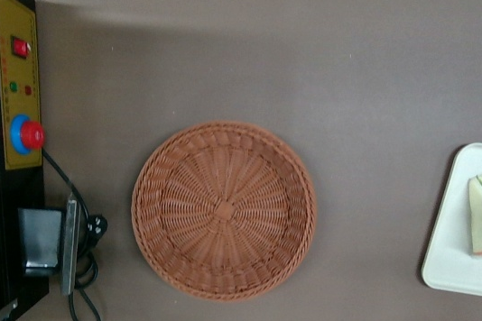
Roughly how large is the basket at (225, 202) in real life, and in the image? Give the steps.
Real span ≈ 28.8 cm
Edge pixels: (132, 211), (315, 211)
Span in the image = 315 - 132 = 183 px
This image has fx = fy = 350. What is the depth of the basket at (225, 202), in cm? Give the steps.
Distance from the camera = focal length × real span / span in the image = 350 × 28.8 / 183 = 55.1 cm
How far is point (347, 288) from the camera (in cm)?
63.9
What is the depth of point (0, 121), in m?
0.461
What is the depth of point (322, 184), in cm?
59.9
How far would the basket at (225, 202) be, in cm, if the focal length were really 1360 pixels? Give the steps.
Distance from the camera = focal length × real span / span in the image = 1360 × 28.8 / 183 = 214.0 cm
